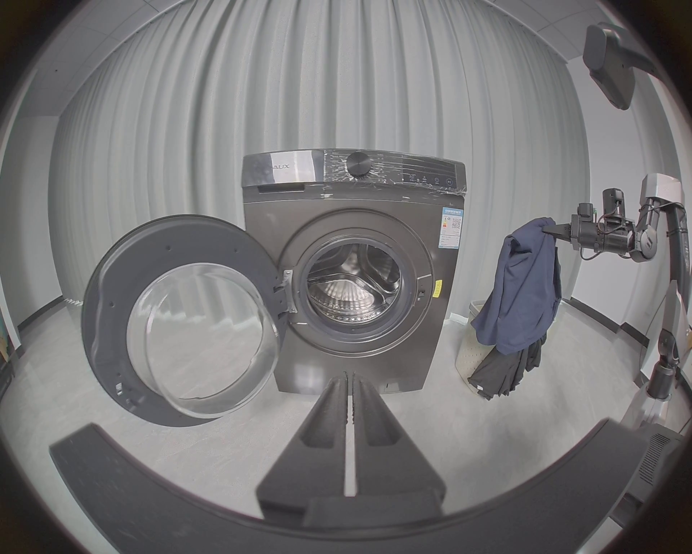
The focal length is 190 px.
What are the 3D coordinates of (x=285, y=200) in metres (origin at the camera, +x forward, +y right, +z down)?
(0.434, -0.151, -0.189)

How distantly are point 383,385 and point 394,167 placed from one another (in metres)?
0.730

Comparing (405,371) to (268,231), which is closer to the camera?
(268,231)

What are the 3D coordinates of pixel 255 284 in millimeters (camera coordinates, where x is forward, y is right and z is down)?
(398, -205, 19)

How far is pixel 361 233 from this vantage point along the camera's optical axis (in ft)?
1.561

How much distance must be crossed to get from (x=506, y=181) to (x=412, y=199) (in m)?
1.104

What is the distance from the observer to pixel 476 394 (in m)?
0.626

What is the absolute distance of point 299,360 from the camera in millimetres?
603

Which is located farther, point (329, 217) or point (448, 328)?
point (448, 328)

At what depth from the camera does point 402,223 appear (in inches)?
18.09

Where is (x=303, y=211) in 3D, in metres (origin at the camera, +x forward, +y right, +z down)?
(0.444, -0.105, -0.161)

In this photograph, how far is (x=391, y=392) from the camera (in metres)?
0.672

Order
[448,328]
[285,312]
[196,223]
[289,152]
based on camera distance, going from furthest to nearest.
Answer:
[448,328]
[285,312]
[289,152]
[196,223]

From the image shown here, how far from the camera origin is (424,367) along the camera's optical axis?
2.068ft

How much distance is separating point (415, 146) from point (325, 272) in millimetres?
859

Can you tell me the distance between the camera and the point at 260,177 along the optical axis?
40.4 cm

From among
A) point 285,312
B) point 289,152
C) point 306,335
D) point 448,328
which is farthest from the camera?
point 448,328

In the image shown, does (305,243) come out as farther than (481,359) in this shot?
No

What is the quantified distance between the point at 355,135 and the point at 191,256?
925 millimetres

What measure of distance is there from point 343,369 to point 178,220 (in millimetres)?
627

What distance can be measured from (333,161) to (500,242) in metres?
1.262

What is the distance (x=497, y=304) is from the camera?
0.405m

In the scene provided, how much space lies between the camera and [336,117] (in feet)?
2.688
